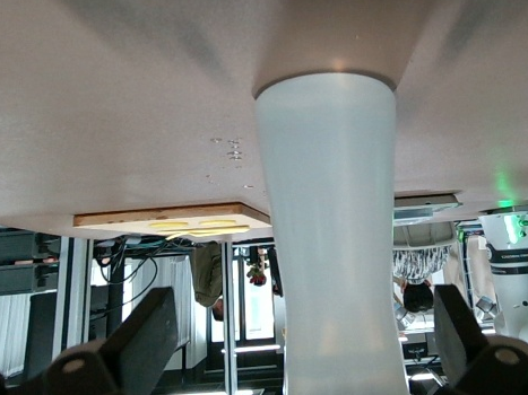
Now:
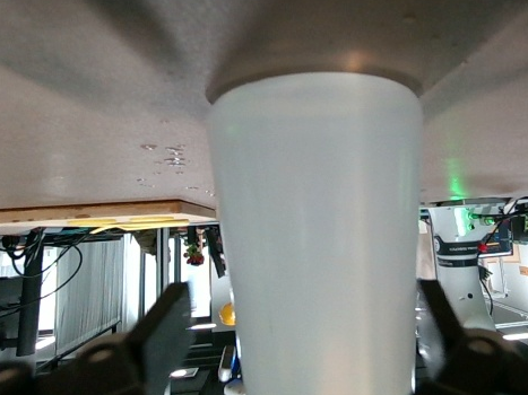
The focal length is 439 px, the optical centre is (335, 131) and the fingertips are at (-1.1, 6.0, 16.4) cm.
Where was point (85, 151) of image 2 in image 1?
[166, 147]
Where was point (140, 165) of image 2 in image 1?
[209, 159]
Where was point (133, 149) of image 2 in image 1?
[204, 143]
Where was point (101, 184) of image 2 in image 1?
[178, 182]
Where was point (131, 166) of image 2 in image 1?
[202, 161]
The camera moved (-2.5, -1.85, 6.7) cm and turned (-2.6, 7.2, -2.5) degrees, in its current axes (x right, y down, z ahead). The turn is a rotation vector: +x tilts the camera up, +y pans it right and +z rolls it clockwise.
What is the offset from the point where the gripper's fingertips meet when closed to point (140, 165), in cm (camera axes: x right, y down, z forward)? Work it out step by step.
In image 1: (209, 159)
Lens distortion: small
Corrected for the turn = (209, 159) rotated by (2.6, -7.2, 2.5) degrees = (146, 133)
Parallax in y = 133 - 165 = -32 px
Pixels from centre = 133 - 131 = 2 px
Depth = (focal length * move down - pixels from centre * move ahead) / parallax = (439 * (-1.85) - 2 * 6.7) / (-32) = (-812.15 - 13.4) / (-32) = -825.55 / (-32) = 25.8 cm
Right of the camera = (x - centre x) * depth / focal length = (140 - 335) * 25.8 / 439 = -11.5 cm
Down from the camera = (y - centre y) * depth / focal length = (165 - 131) * 25.8 / 439 = 2.0 cm
Offset = (right, down, depth) - fingertips = (-11.5, 2.0, 25.8) - (-1.1, 6.0, 16.4) = (-10.4, -4.0, 9.4) cm
Between the fingers? no
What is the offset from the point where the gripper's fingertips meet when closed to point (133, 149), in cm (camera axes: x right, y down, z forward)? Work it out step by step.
In image 1: (204, 143)
Lens distortion: small
Corrected for the turn = (204, 143) rotated by (2.6, -7.2, 2.5) degrees = (141, 116)
Parallax in y = 116 - 149 = -33 px
Pixels from centre = 116 - 131 = -15 px
Depth = (focal length * move down - pixels from centre * move ahead) / parallax = (439 * (-1.85) - (-15) * 6.7) / (-33) = (-812.15 - (-100.5)) / (-33) = -711.65 / (-33) = 21.6 cm
Right of the camera = (x - centre x) * depth / focal length = (133 - 335) * 21.6 / 439 = -9.9 cm
Down from the camera = (y - centre y) * depth / focal length = (149 - 131) * 21.6 / 439 = 0.9 cm
Offset = (right, down, depth) - fingertips = (-9.9, 0.9, 21.6) - (-1.1, 6.0, 16.4) = (-8.8, -5.1, 5.2) cm
Between the fingers? no
